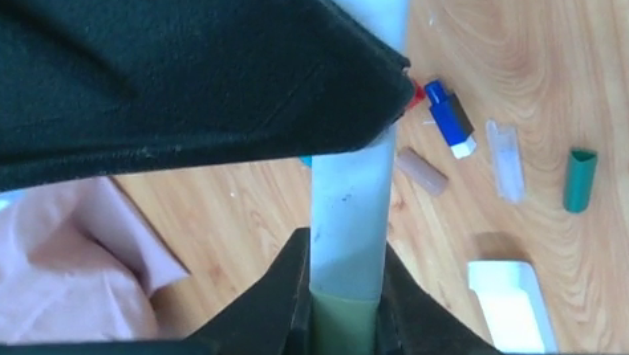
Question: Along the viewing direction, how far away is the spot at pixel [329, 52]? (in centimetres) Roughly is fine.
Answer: 7 cm

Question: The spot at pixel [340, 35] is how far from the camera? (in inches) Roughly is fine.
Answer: 3 in

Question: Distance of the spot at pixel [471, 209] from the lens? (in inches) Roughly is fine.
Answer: 13 in

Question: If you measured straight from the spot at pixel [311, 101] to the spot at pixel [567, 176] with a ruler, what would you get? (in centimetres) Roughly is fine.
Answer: 23 cm

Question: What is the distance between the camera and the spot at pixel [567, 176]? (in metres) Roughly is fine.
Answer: 0.27 m

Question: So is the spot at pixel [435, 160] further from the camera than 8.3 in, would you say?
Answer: Yes

